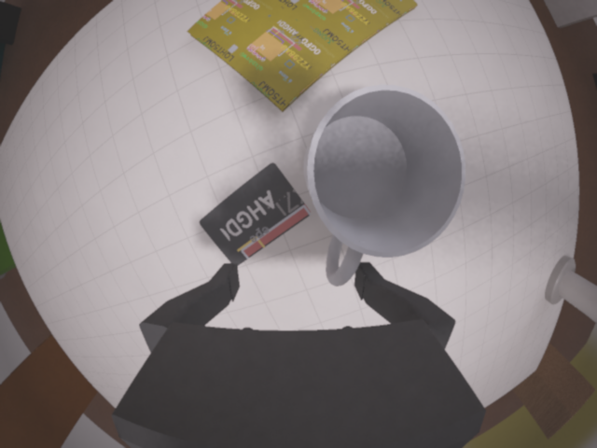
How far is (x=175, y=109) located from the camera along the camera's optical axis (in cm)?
17.0

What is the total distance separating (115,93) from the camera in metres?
0.161

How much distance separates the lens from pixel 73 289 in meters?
0.223

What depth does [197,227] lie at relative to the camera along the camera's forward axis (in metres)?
0.198

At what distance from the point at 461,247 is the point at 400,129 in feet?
0.470

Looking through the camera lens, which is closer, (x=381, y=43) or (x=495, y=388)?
(x=381, y=43)

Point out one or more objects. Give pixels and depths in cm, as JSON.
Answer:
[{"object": "book", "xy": [291, 38], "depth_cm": 14.8}, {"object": "card", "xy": [255, 215], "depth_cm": 19.5}, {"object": "mug", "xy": [383, 175], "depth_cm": 18.3}]

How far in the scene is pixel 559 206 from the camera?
19.2cm

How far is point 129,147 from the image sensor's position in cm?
17.8

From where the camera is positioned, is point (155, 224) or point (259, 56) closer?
point (259, 56)

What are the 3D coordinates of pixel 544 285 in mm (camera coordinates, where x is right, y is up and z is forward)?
(410, -102, 226)

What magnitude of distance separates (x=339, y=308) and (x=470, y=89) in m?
0.261

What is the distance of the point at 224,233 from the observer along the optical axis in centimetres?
19.9

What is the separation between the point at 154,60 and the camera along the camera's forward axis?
15.5 cm

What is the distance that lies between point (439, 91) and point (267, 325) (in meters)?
0.286

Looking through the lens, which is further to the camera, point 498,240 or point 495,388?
point 495,388

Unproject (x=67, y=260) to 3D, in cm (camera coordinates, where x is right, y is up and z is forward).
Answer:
(-32.2, -5.1, 21.1)

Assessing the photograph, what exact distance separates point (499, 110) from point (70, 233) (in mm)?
529
